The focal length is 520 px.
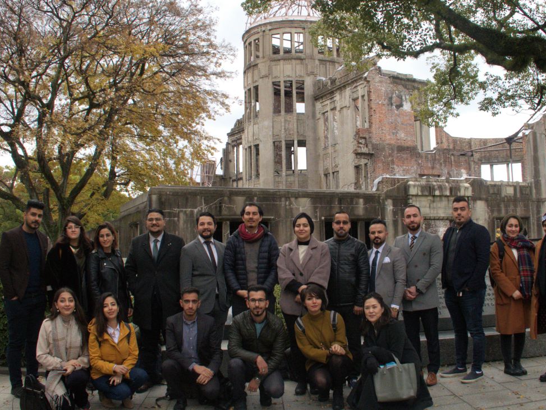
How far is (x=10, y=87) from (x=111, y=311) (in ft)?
54.0

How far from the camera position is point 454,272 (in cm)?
633

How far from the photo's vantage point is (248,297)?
5.70m

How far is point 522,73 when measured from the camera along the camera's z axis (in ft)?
51.4

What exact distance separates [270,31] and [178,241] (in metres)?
32.5

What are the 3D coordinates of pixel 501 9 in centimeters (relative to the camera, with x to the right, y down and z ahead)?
(574, -491, 1278)

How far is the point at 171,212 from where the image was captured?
1449 centimetres

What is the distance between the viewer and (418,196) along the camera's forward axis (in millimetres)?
18642

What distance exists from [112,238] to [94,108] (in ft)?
46.0

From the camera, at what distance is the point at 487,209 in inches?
889

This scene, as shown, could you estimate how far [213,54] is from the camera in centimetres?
2092

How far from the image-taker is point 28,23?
57.1 feet

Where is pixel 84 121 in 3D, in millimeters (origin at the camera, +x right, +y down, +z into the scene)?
(-6592, -2937, 18355)

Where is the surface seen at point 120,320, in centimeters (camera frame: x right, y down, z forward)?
(-173, 131, 593)

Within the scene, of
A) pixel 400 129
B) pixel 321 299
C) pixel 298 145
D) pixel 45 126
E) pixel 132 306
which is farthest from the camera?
pixel 298 145

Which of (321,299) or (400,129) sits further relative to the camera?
(400,129)

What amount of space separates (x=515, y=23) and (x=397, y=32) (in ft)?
10.0

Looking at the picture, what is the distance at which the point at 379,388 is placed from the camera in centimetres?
496

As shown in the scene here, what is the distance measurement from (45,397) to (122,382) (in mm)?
735

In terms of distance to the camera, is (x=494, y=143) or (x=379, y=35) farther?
(x=494, y=143)

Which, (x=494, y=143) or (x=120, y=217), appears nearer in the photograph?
(x=120, y=217)

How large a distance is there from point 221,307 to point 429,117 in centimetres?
1419

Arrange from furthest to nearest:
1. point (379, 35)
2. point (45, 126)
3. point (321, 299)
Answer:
point (45, 126), point (379, 35), point (321, 299)
